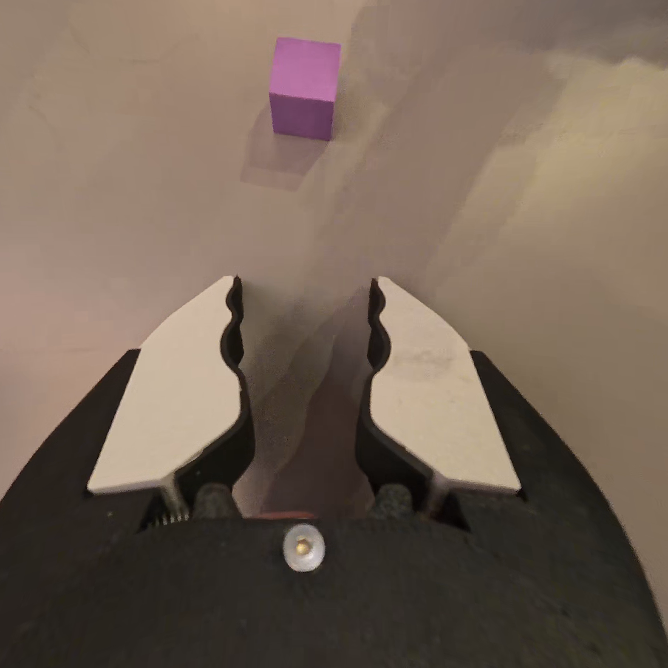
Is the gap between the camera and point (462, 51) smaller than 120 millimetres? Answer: no
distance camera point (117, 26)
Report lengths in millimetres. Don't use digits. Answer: one hundred forty-three millimetres
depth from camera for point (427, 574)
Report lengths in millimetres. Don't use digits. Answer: fifty millimetres
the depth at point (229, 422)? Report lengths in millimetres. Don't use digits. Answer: seventy-one millimetres
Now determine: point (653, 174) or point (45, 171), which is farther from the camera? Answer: point (653, 174)
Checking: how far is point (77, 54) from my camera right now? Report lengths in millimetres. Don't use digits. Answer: one hundred forty millimetres
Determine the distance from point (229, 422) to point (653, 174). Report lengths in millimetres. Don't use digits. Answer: two hundred nine millimetres
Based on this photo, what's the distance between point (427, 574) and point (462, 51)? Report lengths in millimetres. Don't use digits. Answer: two hundred five millimetres
